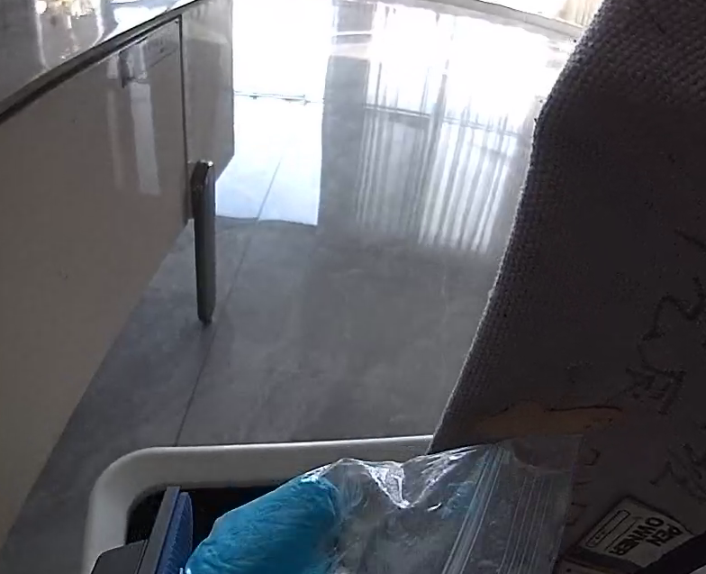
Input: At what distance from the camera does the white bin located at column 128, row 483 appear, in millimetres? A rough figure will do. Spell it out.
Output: two hundred twelve millimetres
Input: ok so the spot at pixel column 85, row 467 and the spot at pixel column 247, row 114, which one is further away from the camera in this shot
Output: the spot at pixel column 247, row 114
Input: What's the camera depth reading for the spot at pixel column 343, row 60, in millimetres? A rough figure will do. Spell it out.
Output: one thousand eight hundred eighty-eight millimetres
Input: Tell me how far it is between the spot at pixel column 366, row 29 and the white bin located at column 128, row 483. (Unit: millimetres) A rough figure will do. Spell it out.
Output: two thousand five hundred fifty-three millimetres
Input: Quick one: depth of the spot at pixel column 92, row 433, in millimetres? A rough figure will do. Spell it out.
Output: five hundred forty-seven millimetres
